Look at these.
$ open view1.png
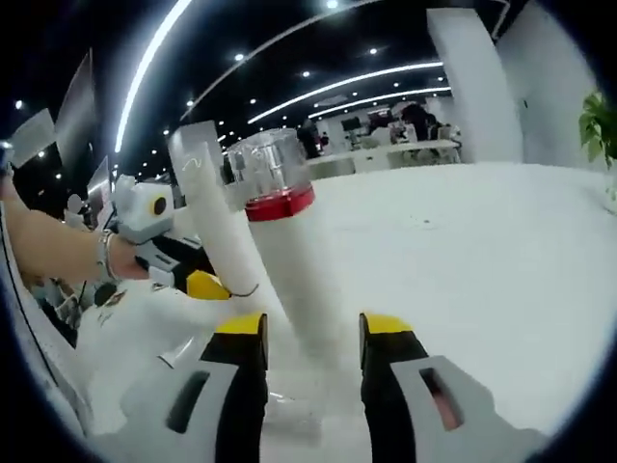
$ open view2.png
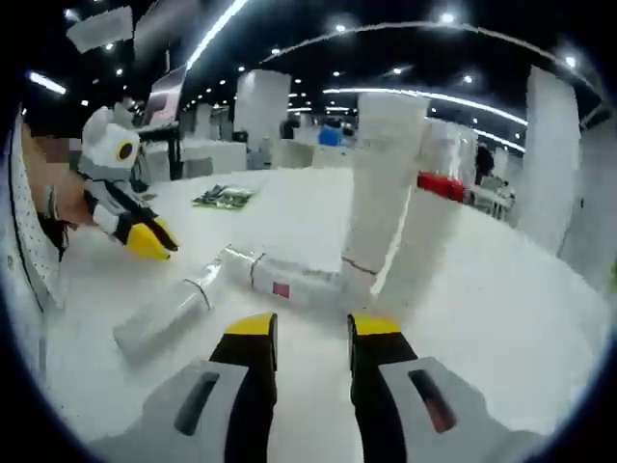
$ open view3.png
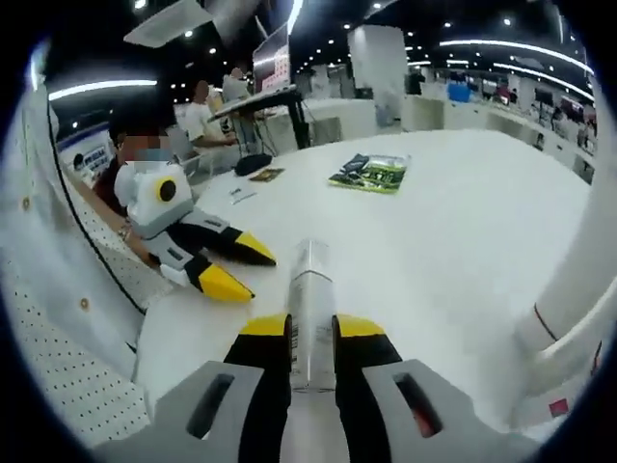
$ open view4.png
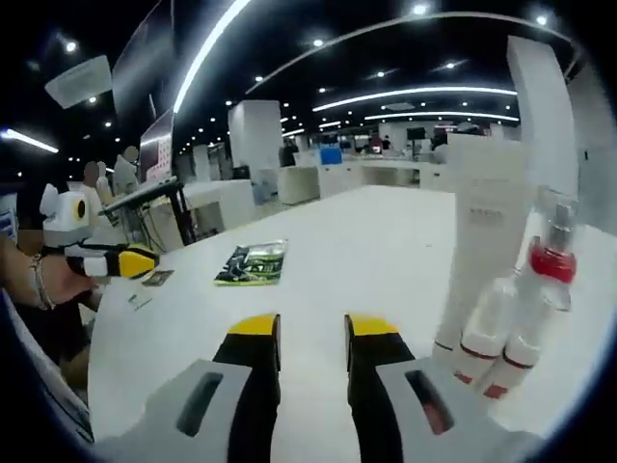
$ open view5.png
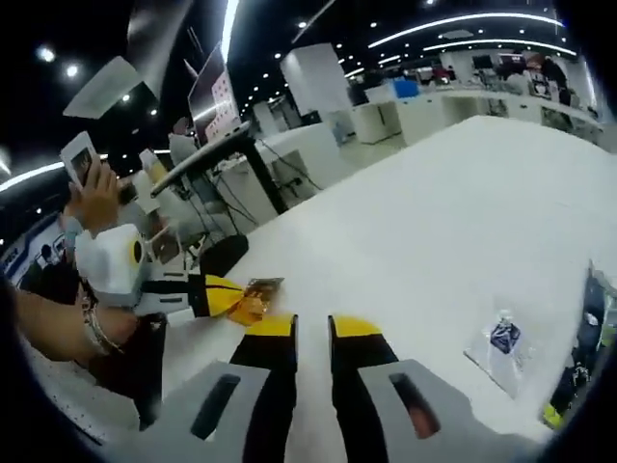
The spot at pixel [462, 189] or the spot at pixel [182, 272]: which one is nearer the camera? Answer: the spot at pixel [182, 272]
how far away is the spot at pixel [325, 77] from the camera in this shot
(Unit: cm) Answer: approx. 353.1 centimetres
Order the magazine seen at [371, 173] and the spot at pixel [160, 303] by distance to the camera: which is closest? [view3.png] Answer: the spot at pixel [160, 303]
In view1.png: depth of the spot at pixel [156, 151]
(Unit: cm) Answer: approx. 415.5 centimetres
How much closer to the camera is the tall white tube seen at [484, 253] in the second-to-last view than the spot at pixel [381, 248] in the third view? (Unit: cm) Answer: 12.7 centimetres
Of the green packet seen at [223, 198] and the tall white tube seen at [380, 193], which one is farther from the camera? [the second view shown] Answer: the green packet
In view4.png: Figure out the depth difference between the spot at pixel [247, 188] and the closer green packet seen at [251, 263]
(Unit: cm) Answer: approx. 168.0 centimetres
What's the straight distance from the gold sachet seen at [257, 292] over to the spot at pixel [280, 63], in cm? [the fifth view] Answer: approx. 526.4 centimetres
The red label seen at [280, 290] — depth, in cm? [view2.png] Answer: approx. 18.4 centimetres
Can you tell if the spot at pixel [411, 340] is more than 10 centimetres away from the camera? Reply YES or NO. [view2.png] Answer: YES
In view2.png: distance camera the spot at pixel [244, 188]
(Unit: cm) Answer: approx. 50.4 centimetres
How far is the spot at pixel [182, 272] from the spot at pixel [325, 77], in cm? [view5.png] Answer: approx. 469.7 centimetres
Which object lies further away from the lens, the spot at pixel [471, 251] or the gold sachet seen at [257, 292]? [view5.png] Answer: the gold sachet seen at [257, 292]
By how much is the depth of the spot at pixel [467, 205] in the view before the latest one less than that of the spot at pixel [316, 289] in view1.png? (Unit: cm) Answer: 4.6 centimetres
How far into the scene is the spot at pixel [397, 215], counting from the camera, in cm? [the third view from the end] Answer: approx. 24.9 centimetres
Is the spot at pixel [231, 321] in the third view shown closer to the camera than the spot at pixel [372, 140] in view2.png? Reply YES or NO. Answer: NO
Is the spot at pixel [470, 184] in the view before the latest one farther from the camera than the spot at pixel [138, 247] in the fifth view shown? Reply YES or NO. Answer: NO
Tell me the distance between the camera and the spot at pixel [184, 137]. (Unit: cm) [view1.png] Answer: approx. 376.1 centimetres
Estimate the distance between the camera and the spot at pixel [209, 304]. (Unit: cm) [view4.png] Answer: approx. 26.4 centimetres
